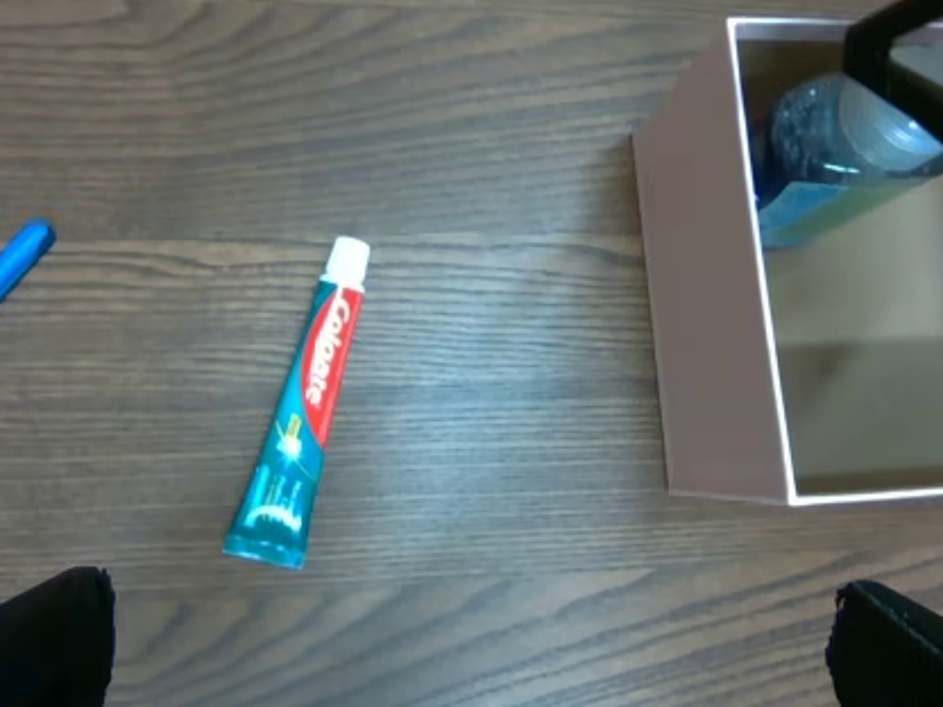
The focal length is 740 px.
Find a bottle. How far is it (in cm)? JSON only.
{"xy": [844, 152], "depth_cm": 27.4}
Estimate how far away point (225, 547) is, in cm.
31.3
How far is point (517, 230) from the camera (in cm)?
36.4
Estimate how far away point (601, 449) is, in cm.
35.2
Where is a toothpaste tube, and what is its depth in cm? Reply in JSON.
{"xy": [275, 517], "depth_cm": 31.3}
